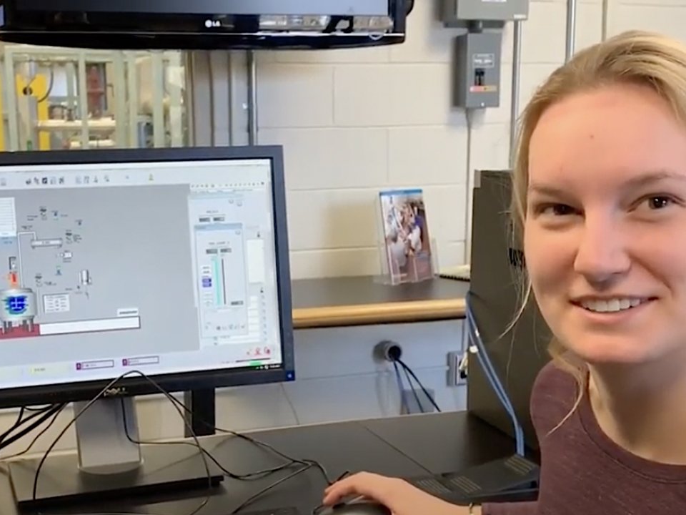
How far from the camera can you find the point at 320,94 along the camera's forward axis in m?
2.33

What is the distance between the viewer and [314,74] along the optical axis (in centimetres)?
231

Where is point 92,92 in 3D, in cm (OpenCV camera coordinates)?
(-65, -43, 250)

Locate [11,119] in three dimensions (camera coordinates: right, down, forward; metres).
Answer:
(-0.85, -0.35, 2.48)

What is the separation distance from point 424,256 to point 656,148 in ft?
5.04

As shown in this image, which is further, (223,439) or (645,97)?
(223,439)

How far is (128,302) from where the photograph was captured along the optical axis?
4.28 feet

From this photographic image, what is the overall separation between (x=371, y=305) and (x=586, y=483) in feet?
3.43

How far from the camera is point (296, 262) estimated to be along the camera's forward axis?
2.37 metres

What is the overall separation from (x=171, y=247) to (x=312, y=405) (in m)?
1.17

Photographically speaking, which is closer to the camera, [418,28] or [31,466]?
[31,466]

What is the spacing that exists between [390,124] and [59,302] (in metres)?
1.28

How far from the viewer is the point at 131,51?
2289 mm

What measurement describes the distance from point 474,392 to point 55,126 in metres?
1.40

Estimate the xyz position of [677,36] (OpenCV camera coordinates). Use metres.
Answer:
(0.88, -0.58, 2.59)

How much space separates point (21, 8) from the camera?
5.89ft

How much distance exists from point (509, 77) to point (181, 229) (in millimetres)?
1371

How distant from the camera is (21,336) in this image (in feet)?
4.14

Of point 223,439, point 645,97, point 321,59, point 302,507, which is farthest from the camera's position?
point 321,59

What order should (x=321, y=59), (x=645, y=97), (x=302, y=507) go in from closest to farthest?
(x=645, y=97)
(x=302, y=507)
(x=321, y=59)

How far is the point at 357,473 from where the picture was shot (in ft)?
4.25

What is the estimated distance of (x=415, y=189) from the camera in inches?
93.6

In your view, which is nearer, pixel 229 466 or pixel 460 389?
pixel 229 466
